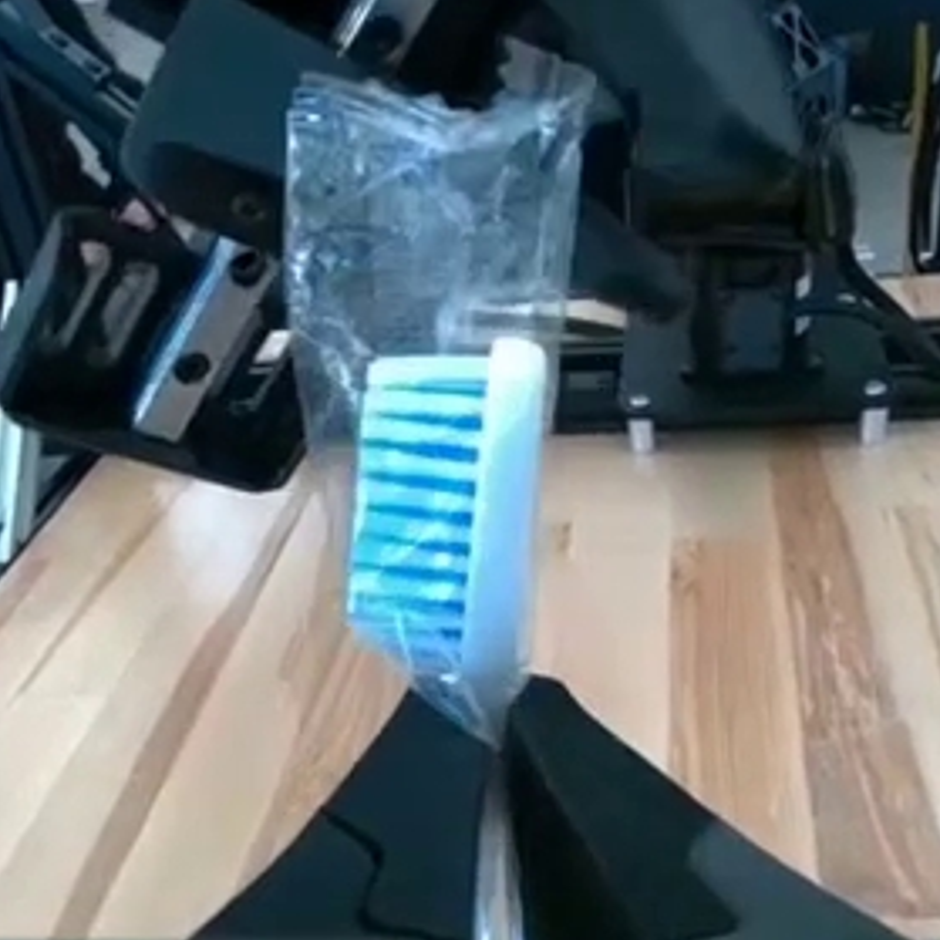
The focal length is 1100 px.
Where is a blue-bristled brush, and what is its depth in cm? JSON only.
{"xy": [453, 416], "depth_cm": 9.6}
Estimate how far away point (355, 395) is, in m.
0.102
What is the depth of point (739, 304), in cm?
51.5
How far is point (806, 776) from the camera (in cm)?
35.1
